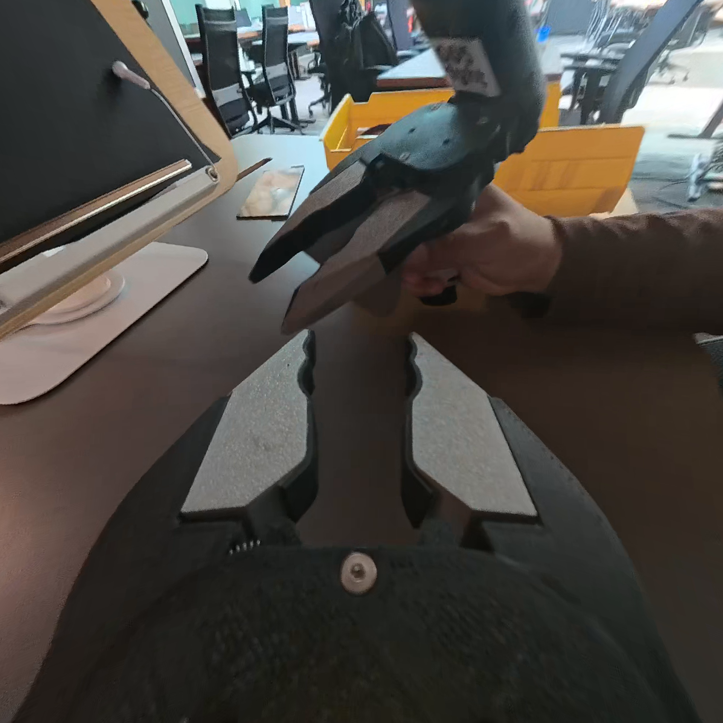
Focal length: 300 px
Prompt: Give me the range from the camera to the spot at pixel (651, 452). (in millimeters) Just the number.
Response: 178

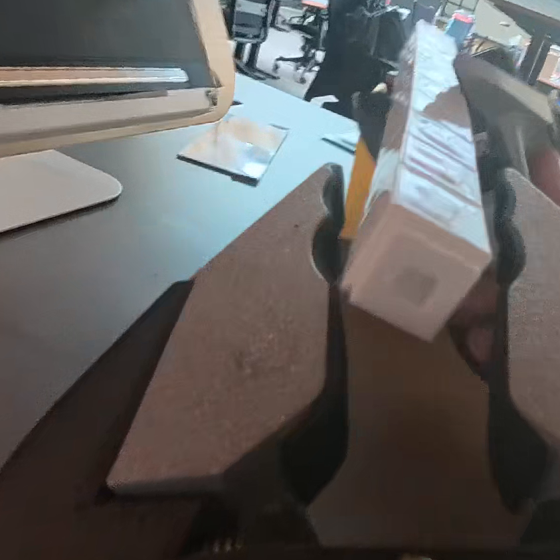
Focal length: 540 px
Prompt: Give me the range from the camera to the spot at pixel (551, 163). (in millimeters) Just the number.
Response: 207

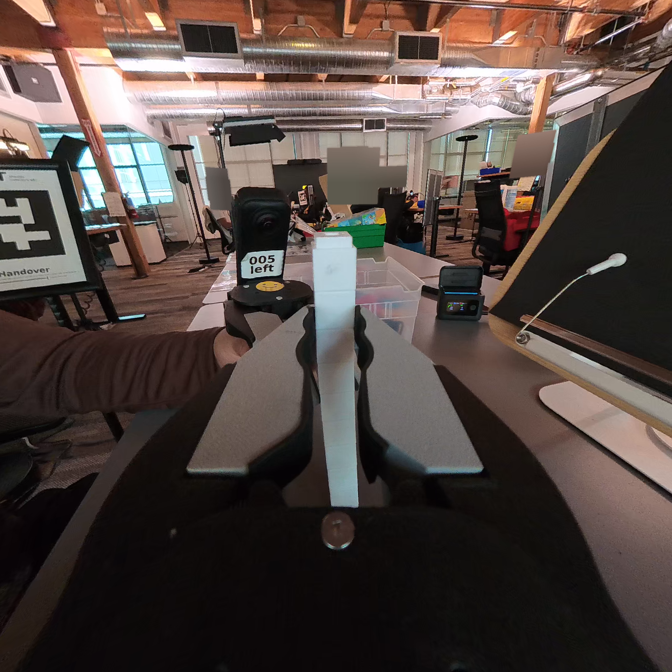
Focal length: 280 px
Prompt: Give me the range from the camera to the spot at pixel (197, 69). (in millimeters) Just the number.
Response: 3599

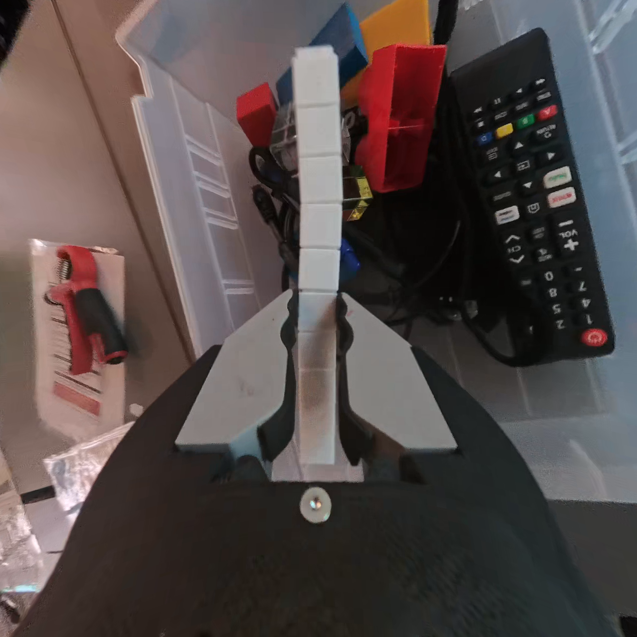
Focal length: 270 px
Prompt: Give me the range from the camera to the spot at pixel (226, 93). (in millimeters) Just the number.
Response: 187

